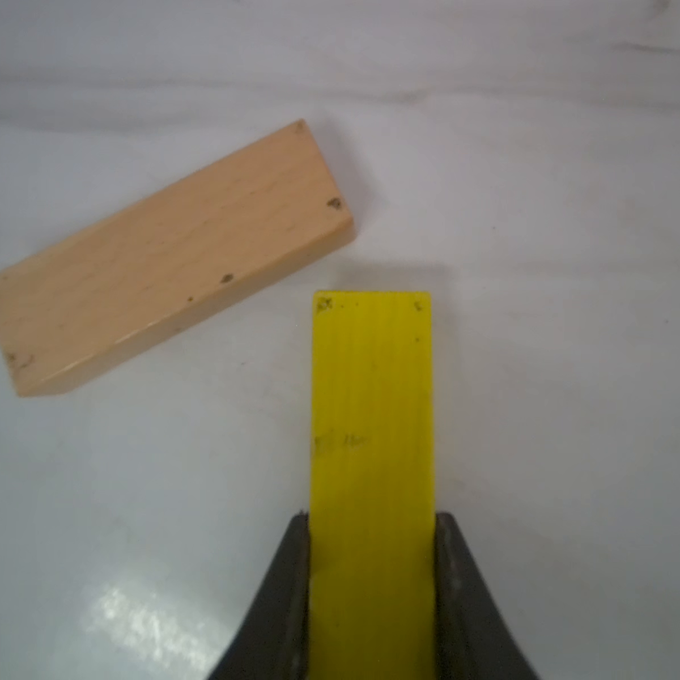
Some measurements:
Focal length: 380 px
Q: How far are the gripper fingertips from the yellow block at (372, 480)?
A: That's about 22 millimetres.
